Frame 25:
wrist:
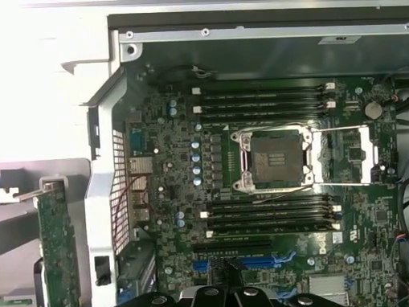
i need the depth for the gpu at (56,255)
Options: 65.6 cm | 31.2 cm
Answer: 31.2 cm
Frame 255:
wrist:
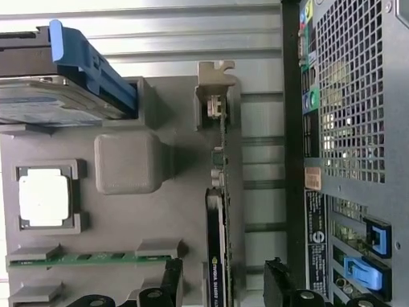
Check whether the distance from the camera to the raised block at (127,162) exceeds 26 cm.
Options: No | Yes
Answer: No
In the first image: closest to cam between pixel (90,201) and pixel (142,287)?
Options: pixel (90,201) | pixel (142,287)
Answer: pixel (90,201)
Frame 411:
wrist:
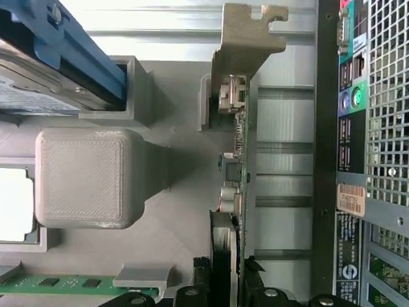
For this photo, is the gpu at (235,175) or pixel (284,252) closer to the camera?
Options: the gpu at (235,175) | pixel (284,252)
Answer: the gpu at (235,175)
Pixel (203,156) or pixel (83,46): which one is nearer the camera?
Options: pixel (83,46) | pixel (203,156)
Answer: pixel (83,46)
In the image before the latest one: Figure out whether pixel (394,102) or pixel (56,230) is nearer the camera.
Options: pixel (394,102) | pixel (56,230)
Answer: pixel (394,102)
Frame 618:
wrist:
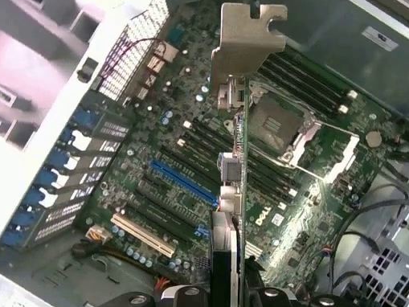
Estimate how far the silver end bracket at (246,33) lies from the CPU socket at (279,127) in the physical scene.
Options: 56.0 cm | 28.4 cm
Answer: 28.4 cm
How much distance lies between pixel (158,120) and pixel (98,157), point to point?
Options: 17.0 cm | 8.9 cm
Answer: 8.9 cm
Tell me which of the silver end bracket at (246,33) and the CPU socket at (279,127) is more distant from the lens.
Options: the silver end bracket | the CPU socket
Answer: the CPU socket
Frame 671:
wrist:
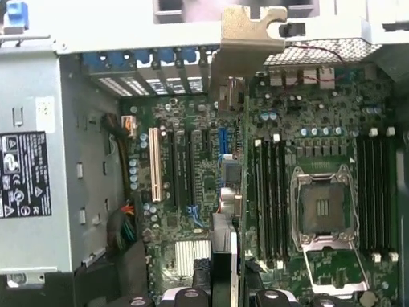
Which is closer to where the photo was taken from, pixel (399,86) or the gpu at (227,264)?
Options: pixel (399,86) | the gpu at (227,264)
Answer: the gpu at (227,264)
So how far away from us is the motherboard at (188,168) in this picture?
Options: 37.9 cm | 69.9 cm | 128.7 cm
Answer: 37.9 cm
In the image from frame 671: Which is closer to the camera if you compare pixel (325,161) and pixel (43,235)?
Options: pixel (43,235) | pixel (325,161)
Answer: pixel (43,235)
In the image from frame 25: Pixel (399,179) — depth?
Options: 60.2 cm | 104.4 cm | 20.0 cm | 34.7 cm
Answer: 34.7 cm
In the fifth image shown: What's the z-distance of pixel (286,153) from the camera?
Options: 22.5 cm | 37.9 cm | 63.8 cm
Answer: 37.9 cm
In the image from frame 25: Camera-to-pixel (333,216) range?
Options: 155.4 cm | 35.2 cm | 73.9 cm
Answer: 35.2 cm
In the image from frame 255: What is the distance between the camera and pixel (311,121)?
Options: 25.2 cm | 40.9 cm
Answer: 25.2 cm
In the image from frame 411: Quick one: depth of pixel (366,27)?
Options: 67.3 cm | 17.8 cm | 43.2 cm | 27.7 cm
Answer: 17.8 cm
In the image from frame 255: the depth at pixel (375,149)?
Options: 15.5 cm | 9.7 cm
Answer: 15.5 cm
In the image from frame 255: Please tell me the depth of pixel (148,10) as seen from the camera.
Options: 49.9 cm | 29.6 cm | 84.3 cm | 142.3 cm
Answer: 29.6 cm
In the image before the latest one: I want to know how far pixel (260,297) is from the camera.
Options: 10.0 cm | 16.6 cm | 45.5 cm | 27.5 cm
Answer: 10.0 cm
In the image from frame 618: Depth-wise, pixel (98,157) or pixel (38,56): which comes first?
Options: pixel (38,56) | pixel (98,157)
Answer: pixel (98,157)
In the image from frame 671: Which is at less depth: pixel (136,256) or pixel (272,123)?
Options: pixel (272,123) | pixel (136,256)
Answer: pixel (136,256)
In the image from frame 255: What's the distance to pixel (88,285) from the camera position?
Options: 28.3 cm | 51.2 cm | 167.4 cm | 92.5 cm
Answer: 28.3 cm
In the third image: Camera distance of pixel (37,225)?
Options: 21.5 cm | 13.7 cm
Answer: 21.5 cm
